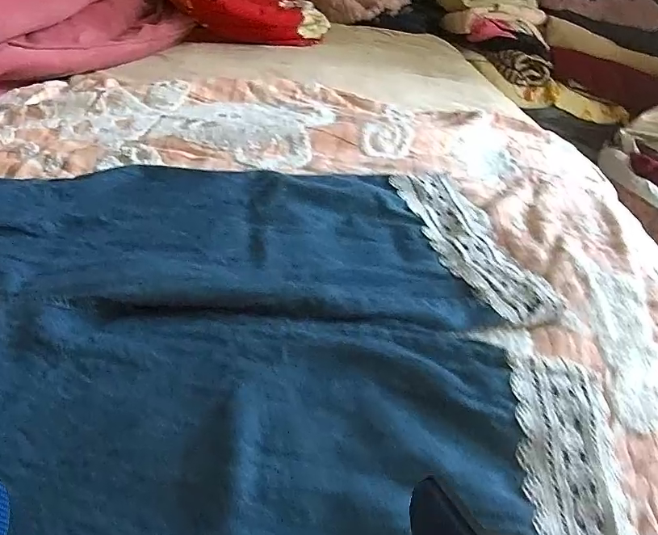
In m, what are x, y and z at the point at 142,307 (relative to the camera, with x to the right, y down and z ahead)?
(-0.101, 0.021, 0.256)

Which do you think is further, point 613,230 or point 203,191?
point 613,230

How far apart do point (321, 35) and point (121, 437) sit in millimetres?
1141

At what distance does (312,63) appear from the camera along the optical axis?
93.0 cm

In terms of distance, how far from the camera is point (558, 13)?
1489 mm

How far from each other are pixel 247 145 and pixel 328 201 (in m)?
0.136

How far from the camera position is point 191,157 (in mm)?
455

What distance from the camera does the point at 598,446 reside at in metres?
0.236

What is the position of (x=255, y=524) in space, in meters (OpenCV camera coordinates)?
(-0.026, 0.102, 0.178)

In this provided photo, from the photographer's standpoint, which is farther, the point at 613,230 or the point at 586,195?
the point at 586,195

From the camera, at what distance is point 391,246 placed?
1.240 ft

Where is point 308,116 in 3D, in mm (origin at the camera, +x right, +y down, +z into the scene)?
(-20, -191, 612)

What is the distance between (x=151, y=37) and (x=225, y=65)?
0.213 metres

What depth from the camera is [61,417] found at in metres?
0.198

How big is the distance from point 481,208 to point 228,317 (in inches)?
11.62

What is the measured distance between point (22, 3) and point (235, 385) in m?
0.721

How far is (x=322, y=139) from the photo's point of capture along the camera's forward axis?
1.684 ft

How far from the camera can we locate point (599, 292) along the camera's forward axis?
0.361 meters

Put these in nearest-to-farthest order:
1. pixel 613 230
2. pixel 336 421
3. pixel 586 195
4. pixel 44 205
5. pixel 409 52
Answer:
1. pixel 336 421
2. pixel 44 205
3. pixel 613 230
4. pixel 586 195
5. pixel 409 52

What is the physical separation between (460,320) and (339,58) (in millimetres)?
863

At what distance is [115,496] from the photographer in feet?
0.578

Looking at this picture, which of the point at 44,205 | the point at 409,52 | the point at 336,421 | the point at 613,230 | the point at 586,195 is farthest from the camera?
the point at 409,52

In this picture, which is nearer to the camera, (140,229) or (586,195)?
(140,229)
